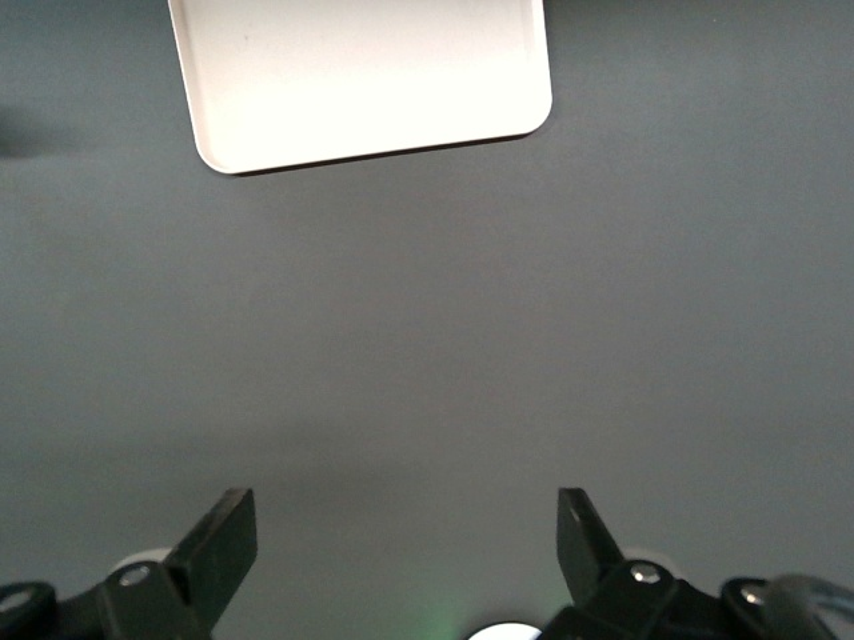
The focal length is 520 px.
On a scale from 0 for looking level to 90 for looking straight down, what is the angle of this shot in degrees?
81
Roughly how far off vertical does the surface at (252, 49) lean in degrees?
90
